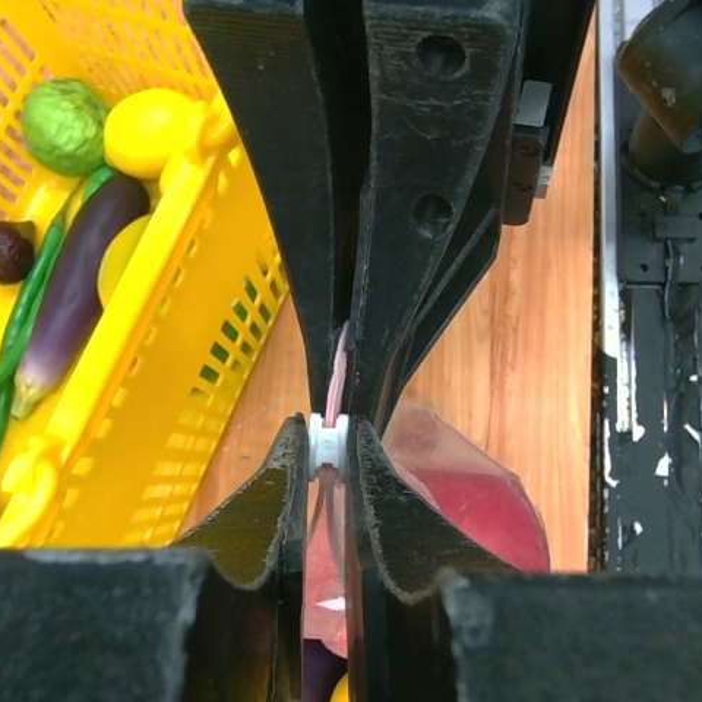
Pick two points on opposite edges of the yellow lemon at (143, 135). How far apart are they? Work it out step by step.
Actual size ≈ 6.9 cm
Edges: (125, 171), (166, 90)
Size in the image = sqrt((166 - 125)^2 + (171 - 90)^2) = 91 px
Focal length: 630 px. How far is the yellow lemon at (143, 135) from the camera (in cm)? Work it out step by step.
Depth = focal length * actual size / size in the image = 630 * 6.9 / 91 = 47.8 cm
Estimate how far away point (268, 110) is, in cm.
11.4
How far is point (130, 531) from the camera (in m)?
0.36
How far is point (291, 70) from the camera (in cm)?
10.5
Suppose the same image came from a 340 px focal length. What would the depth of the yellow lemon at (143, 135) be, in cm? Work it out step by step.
Depth = focal length * actual size / size in the image = 340 * 6.9 / 91 = 25.8 cm
